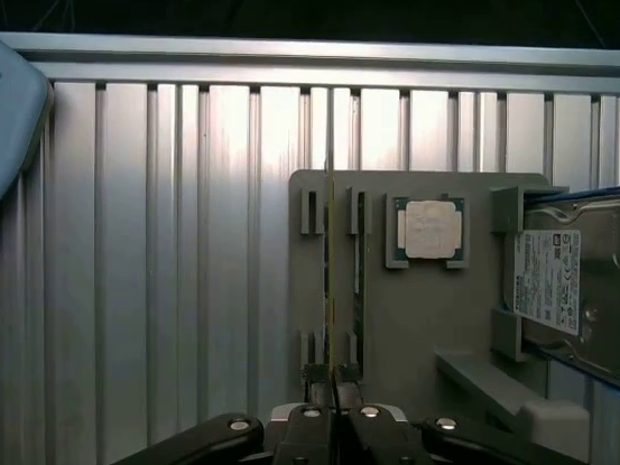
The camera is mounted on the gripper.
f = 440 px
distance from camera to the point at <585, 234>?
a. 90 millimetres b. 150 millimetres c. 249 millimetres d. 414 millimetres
c.
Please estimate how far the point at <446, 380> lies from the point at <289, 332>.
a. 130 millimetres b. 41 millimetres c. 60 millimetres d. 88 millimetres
a.
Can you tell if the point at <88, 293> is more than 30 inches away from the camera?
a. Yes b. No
b.
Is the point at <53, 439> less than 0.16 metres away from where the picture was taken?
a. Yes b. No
b.
